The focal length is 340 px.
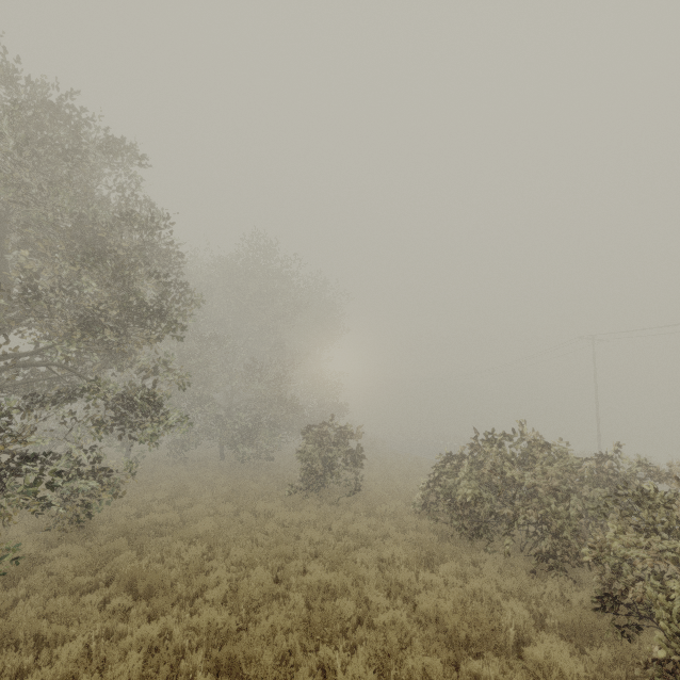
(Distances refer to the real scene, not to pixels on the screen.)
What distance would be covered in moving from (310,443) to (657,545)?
11791 millimetres

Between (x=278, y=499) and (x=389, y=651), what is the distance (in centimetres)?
909

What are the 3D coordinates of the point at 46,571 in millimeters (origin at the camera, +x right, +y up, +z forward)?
(-6646, -5258, 7702)

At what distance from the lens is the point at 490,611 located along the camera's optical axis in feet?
22.7

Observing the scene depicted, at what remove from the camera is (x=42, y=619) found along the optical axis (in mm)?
5848

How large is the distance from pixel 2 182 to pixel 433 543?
46.7ft

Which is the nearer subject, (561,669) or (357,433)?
(561,669)

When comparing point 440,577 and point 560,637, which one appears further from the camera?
point 440,577

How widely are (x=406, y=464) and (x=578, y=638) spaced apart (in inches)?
853

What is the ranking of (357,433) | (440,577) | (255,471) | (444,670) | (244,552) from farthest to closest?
1. (255,471)
2. (357,433)
3. (244,552)
4. (440,577)
5. (444,670)

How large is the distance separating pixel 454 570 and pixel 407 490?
8.37 meters

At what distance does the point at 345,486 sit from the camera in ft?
51.0

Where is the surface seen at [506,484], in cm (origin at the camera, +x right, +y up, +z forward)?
(471, -410, 964)

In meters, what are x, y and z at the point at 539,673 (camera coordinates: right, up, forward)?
(2.88, -4.81, 4.91)

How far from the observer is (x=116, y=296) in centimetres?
849

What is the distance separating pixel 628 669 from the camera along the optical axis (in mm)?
5141

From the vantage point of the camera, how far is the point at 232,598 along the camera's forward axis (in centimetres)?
639

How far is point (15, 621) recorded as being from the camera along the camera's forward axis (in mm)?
5832

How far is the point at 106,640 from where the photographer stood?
582 centimetres

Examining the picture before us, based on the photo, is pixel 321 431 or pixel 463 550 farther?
pixel 321 431

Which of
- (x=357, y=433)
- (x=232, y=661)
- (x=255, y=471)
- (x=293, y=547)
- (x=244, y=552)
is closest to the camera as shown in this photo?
(x=232, y=661)
